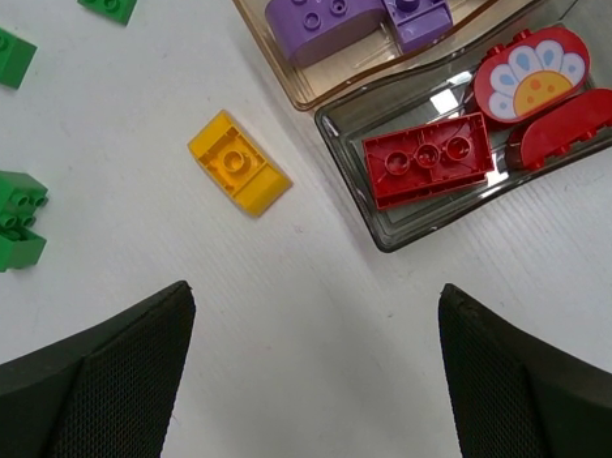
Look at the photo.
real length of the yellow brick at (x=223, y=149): 6.0 cm
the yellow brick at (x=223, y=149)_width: 3.3 cm
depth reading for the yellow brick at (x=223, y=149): 31.2 cm
